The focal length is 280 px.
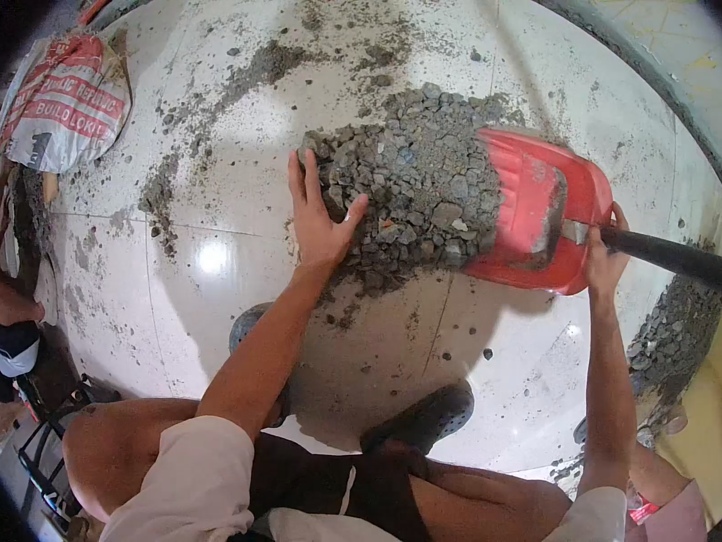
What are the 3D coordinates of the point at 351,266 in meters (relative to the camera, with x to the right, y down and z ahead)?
(-0.014, -0.007, 0.433)

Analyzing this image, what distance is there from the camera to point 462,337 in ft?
1.545

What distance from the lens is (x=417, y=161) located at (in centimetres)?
36.5

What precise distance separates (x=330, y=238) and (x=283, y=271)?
0.133 m

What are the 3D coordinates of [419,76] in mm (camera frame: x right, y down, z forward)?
(86, -305, 348)

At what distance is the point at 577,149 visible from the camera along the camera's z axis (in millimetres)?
357

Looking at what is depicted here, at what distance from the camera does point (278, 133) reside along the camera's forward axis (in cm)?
38.3

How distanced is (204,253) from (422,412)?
519 mm

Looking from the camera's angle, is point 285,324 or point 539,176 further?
point 539,176

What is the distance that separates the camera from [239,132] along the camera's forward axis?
0.384 metres

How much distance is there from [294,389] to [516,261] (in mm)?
489

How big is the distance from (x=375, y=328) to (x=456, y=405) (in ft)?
0.739

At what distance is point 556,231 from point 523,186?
0.103 meters

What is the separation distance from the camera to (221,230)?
0.434 meters

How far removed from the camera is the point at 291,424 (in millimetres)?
532

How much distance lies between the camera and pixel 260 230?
0.432 m

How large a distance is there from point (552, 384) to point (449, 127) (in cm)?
59.9

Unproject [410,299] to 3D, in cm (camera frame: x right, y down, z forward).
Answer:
(8.2, 4.7, 45.4)

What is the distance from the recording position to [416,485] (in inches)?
11.63

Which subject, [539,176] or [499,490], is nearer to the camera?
[499,490]
